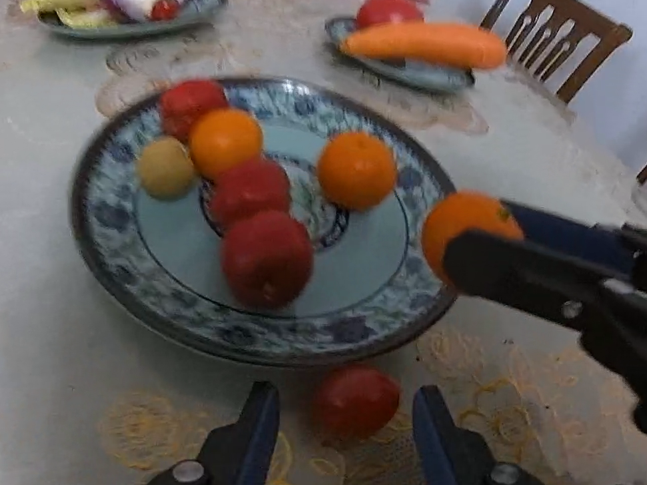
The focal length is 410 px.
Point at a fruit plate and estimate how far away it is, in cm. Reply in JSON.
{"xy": [372, 293], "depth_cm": 16.1}
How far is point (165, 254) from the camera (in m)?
0.142
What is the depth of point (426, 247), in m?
0.124
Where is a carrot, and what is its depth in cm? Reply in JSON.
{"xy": [465, 46], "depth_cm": 29.8}
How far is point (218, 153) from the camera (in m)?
0.150
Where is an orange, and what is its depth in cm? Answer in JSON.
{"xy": [358, 166], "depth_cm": 16.4}
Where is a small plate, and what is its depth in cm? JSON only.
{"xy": [206, 1], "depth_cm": 29.0}
